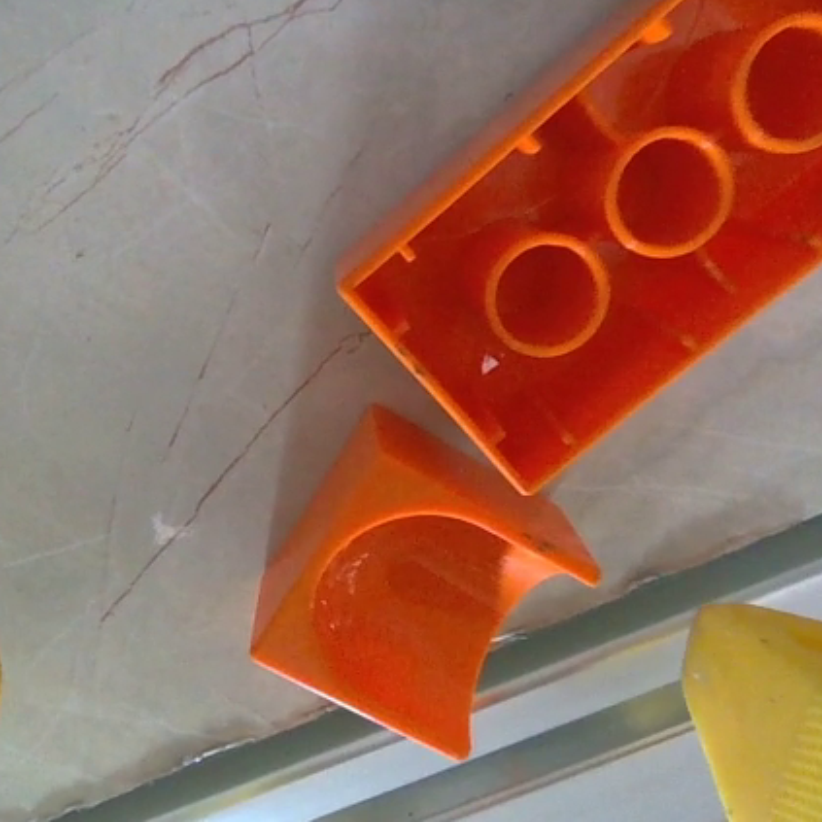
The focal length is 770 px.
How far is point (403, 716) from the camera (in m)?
0.099
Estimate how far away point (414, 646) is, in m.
0.103
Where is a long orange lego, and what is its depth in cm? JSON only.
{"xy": [655, 181], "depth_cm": 8.5}
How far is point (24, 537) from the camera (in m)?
0.108
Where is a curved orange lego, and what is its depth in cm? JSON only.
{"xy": [403, 599], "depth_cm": 10.4}
